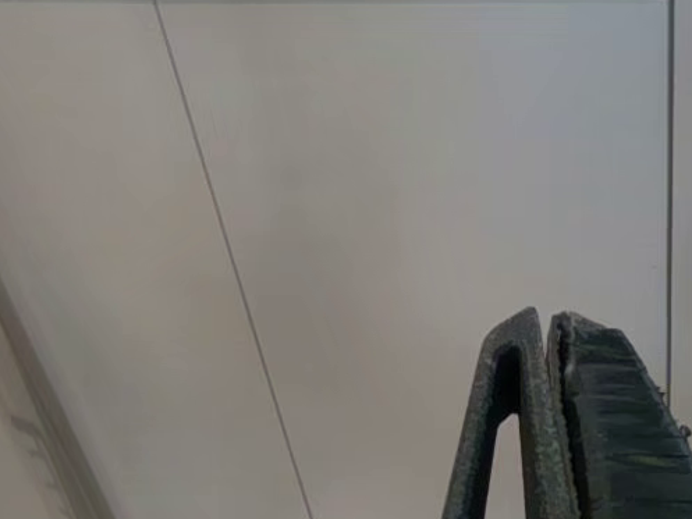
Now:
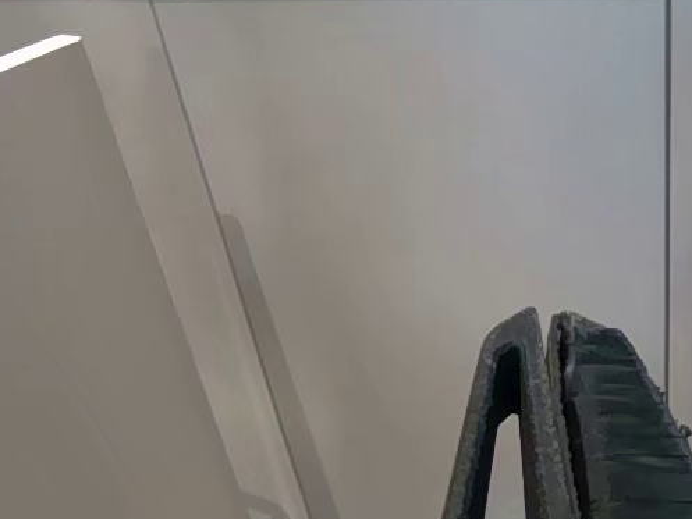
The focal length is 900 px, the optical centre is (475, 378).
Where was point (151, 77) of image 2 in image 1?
[154, 78]
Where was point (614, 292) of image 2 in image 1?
[612, 294]
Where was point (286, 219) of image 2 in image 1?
[288, 220]
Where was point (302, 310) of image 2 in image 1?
[304, 312]
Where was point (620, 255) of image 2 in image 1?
[622, 258]
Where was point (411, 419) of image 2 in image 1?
[412, 421]
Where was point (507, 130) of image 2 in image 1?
[510, 132]
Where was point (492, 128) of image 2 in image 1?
[495, 131]
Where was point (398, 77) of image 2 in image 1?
[402, 79]
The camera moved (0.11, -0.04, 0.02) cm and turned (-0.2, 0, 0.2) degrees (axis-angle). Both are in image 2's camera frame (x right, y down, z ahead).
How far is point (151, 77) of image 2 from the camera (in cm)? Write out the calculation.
In image 1: (154, 78)
Lens distortion: small
Corrected for the turn = (154, 78) rotated by (0.2, 0, -0.2) degrees = (153, 76)
Shift in x = 153 - 151 = 2 px, too small to triangulate
Estimated depth ≈ 56.6 cm
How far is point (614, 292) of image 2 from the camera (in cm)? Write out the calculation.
In image 1: (612, 294)
Lens distortion: small
Corrected for the turn = (612, 294) rotated by (0.2, 0, -0.2) degrees = (612, 290)
Shift in x = 612 - 614 = -2 px, too small to triangulate
Estimated depth ≈ 51.1 cm
